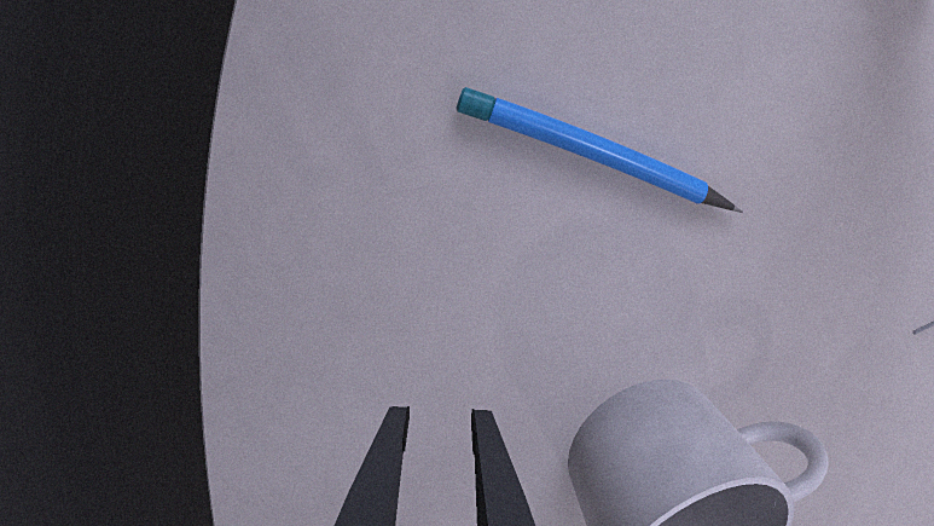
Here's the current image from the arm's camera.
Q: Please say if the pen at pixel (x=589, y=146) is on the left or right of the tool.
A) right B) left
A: A)
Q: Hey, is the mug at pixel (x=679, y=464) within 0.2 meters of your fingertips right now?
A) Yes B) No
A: A)
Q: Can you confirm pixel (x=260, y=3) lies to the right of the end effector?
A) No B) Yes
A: A)
